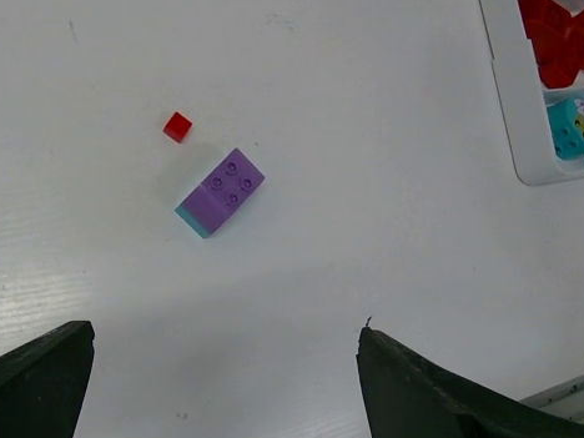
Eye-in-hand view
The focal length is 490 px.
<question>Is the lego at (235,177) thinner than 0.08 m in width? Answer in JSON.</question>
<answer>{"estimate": true}</answer>
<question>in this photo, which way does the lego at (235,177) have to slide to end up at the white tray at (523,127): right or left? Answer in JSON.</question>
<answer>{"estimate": "right"}</answer>
